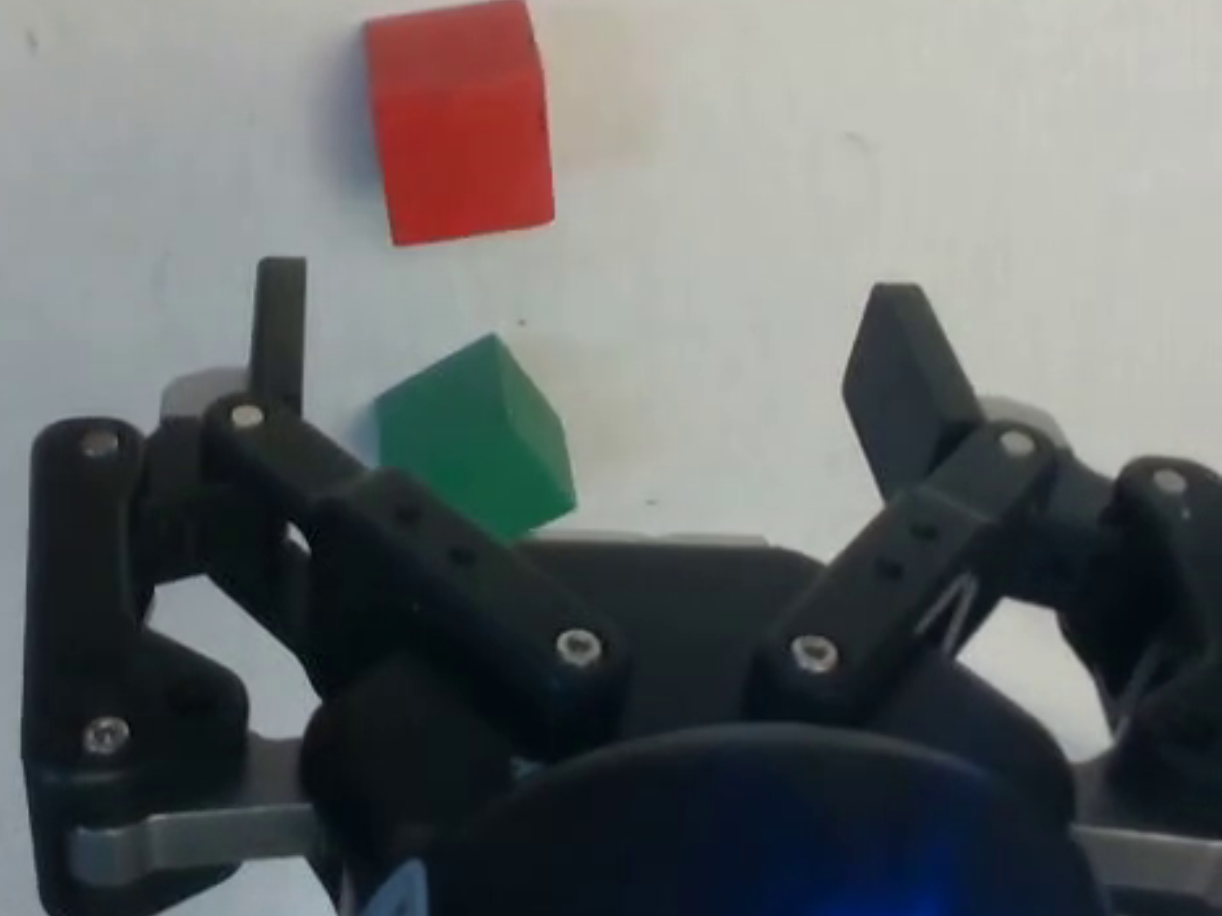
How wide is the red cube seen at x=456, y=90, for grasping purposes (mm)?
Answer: 48 millimeters
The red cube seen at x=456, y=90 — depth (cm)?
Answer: 44.2 centimeters
